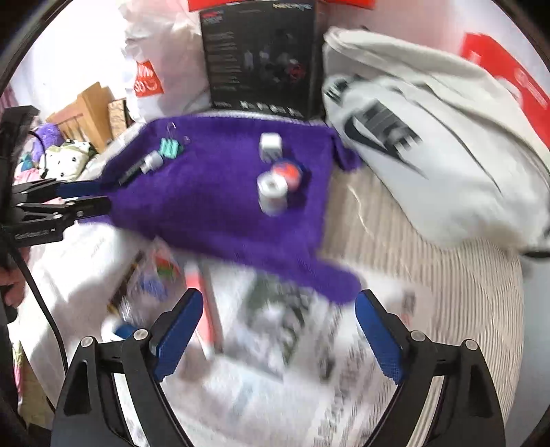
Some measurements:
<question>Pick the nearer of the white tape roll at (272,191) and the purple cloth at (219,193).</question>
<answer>white tape roll</answer>
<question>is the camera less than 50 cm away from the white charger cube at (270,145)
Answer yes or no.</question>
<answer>Yes</answer>
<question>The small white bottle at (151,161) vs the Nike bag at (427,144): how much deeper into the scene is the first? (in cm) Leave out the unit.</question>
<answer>10.1</answer>
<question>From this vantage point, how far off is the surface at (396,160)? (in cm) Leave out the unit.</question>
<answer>20.1</answer>
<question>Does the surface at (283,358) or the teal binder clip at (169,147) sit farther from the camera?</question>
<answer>teal binder clip at (169,147)</answer>
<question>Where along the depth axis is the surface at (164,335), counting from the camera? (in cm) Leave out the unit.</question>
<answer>6.6</answer>
